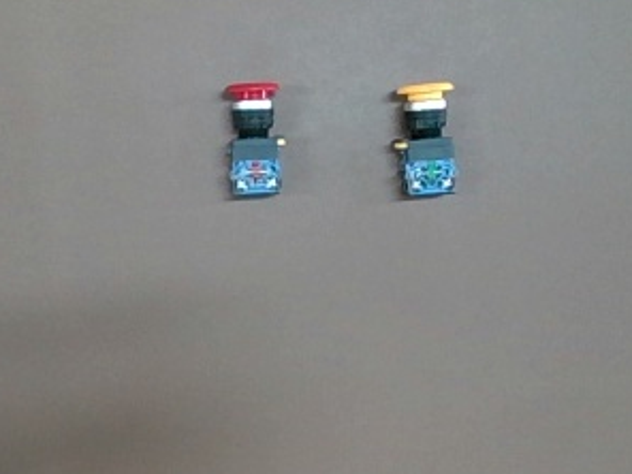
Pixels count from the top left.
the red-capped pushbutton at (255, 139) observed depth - 57.7 cm
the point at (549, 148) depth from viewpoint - 62.8 cm
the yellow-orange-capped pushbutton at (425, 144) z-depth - 59.1 cm
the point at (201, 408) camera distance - 61.4 cm
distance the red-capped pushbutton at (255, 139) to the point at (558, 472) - 34.6 cm
